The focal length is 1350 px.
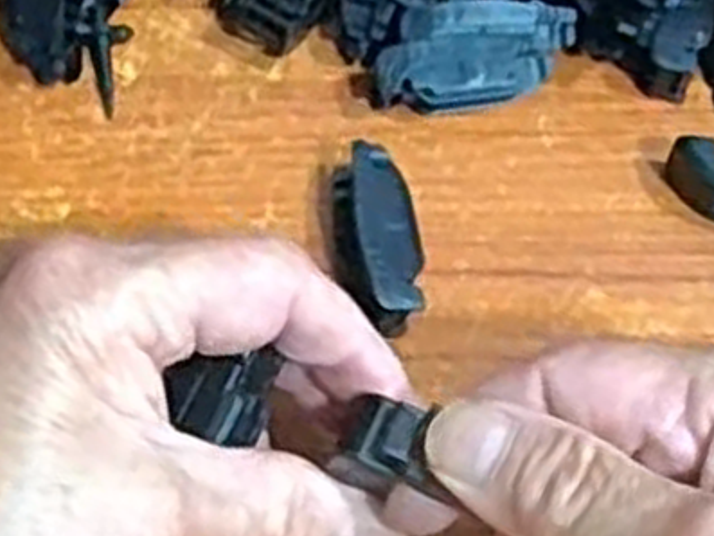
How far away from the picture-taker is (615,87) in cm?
37.7

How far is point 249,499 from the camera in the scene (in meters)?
0.274

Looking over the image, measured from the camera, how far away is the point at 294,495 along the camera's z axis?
281mm

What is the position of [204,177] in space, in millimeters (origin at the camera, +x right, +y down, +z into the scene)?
(-40, -24, 360)

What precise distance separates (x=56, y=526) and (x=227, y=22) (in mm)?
176

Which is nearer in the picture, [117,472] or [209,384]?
[117,472]

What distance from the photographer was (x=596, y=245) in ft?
1.162

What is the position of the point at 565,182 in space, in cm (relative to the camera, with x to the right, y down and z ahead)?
(5.6, -2.3, 36.3)

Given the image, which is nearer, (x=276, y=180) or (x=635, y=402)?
(x=635, y=402)

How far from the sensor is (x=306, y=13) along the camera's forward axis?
36.6 centimetres

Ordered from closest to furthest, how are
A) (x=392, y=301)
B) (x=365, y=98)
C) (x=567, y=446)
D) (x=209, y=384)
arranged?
(x=567, y=446) → (x=209, y=384) → (x=392, y=301) → (x=365, y=98)

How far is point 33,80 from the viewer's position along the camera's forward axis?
1.213 ft

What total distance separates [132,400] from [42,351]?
0.067ft

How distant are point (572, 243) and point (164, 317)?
0.132 metres

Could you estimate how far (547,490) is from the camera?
249 mm

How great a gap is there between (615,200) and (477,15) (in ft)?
0.203

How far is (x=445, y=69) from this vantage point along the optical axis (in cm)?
35.8

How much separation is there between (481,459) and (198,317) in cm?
6.1

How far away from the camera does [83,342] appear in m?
0.257

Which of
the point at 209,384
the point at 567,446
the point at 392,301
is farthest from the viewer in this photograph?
the point at 392,301

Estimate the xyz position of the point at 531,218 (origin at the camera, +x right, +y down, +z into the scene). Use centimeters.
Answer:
(4.6, -1.3, 35.7)
